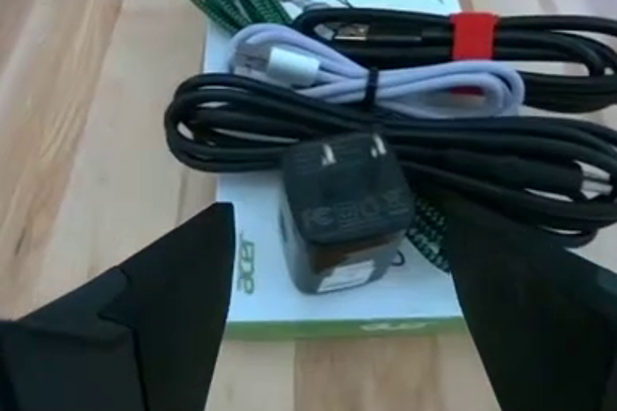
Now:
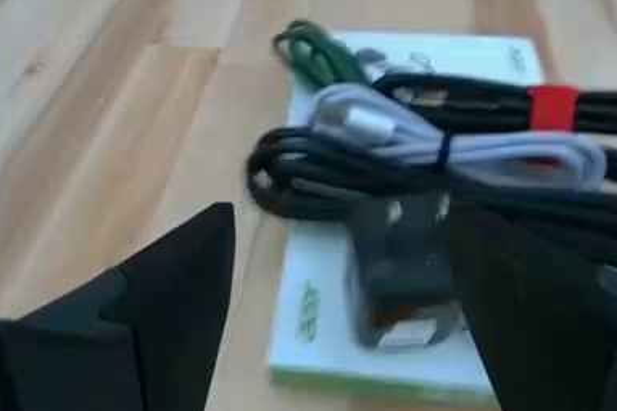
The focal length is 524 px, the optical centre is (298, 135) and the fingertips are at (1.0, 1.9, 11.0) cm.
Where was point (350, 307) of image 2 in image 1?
[288, 256]
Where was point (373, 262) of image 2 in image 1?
[309, 210]
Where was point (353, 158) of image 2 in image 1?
[279, 102]
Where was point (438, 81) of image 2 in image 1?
[359, 16]
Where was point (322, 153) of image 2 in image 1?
[246, 100]
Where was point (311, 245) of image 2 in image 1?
[241, 195]
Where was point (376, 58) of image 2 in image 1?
out of view
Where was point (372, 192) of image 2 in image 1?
[301, 136]
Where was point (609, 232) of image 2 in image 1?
[531, 156]
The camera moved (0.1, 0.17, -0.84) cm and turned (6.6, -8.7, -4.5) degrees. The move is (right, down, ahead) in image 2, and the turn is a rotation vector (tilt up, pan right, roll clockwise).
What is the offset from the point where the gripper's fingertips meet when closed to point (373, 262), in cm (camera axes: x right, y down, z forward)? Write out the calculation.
Same point in image 1: (309, 210)
Lens distortion: small
Without the rotation = (309, 210) rotated by (-6.6, 8.7, 4.5) degrees = (382, 278)
Disparity in y = 278 - 262 = 16 px
Pixels from centre = 278 - 135 = 143 px
Depth = (focal length * move down - pixels from centre * move ahead) / disparity = (524 * 0.17 - 143 * (-0.84)) / 16 = (89.08 - (-120.12)) / 16 = 209.2 / 16 = 13.1 cm
Right of the camera = (x - centre x) * depth / focal length = (373 - 298) * 13.1 / 524 = 1.9 cm
Down from the camera = (y - centre y) * depth / focal length = (262 - 135) * 13.1 / 524 = 3.2 cm
Offset = (right, down, depth) - fingertips = (1.9, 3.2, 13.1) - (1.0, 1.9, 11.0) = (0.9, 1.3, 2.1) cm
Between the fingers? no
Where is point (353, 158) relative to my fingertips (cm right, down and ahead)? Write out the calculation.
Same point in image 1: (279, 102)
Lens distortion: small
Without the rotation = (279, 102) rotated by (-6.6, 8.7, 4.5) degrees = (359, 164)
Disparity in x = 359 - 353 = 6 px, too small to triangulate
Estimated depth ≈ 17.6 cm
Right of the camera = (x - centre x) * depth / focal length = (353 - 298) * 17.6 / 524 = 1.8 cm
Down from the camera = (y - centre y) * depth / focal length = (158 - 135) * 17.6 / 524 = 0.8 cm
Offset = (right, down, depth) - fingertips = (1.8, 0.8, 17.6) - (1.0, 1.9, 11.0) = (0.8, -1.1, 6.6) cm
Between the fingers? no
